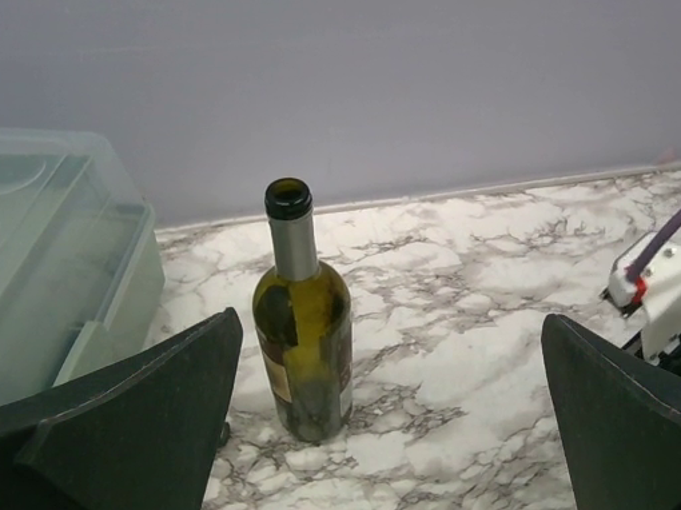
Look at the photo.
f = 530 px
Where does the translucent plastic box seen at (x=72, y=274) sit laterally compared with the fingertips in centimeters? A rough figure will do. 27 centimetres left to line up with the translucent plastic box seen at (x=72, y=274).
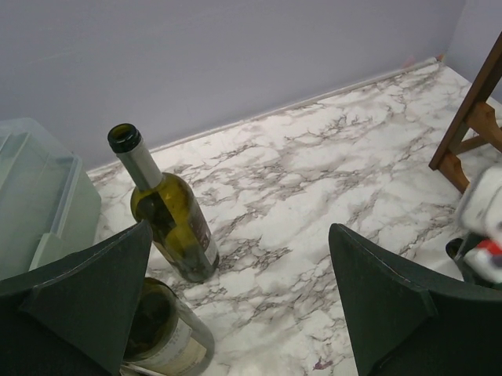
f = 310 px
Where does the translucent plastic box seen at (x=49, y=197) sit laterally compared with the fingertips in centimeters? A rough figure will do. 29 centimetres left to line up with the translucent plastic box seen at (x=49, y=197).
